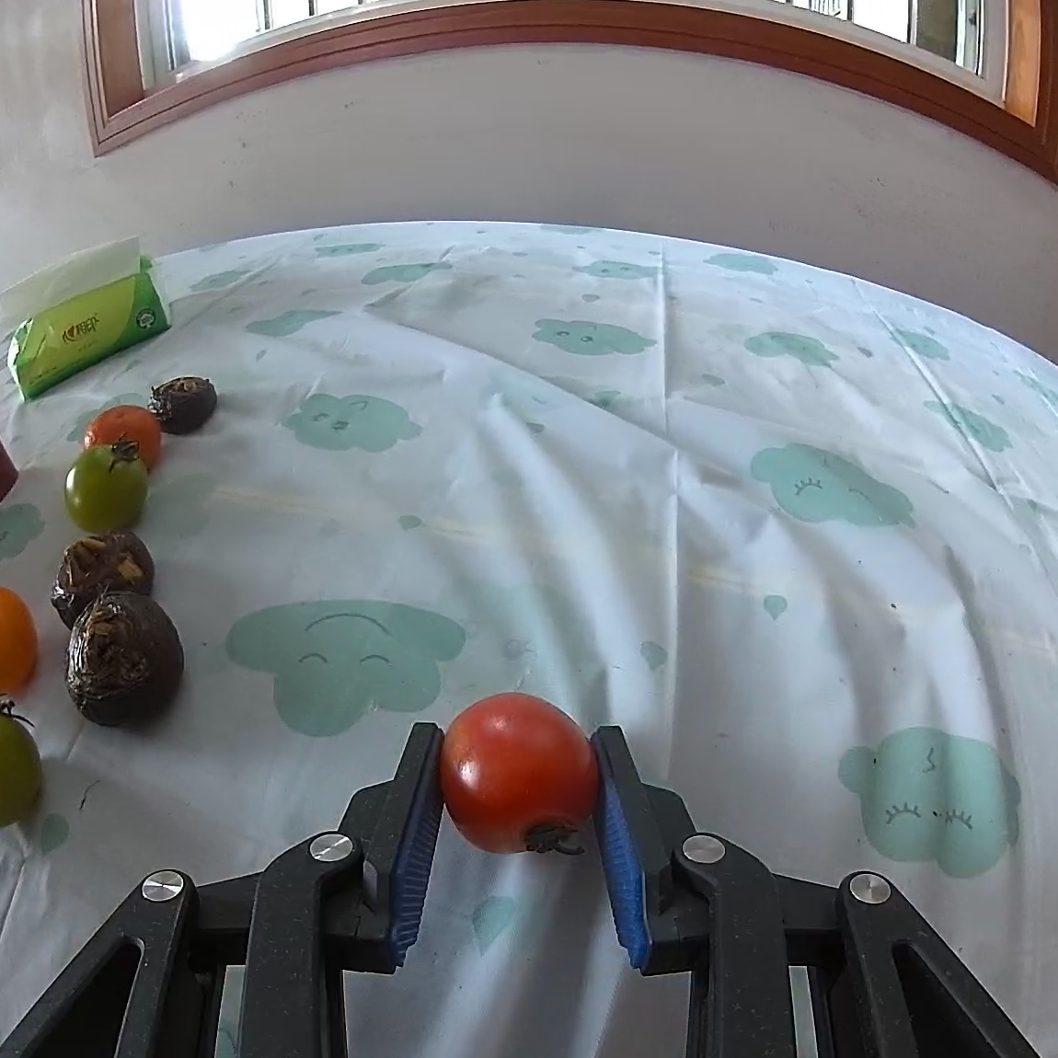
Which of the green tissue pack or the small red tomato near (x=519, y=774) could a straight wire from the camera reach only using the longer length?
Answer: the green tissue pack
If the small red tomato near (x=519, y=774) were slid straight toward the green tomato near (x=105, y=478), would it move left or right across the image?
Answer: left
In a photo editor, should I drag the small red tomato near (x=519, y=774) right or left to bring it horizontally closer to the green tomato near (x=105, y=478)?
Answer: left
If the green tissue pack were pushed a little toward the left edge of the frame, would it get farther from the centre?
Answer: yes
Which side, left or right, should the arm veer to avoid clipping the green tissue pack?
Answer: right
In a top-to-bottom list of what's in the photo, would the small red tomato near (x=519, y=774) be placed after the green tomato near (x=105, y=478)?
Answer: yes
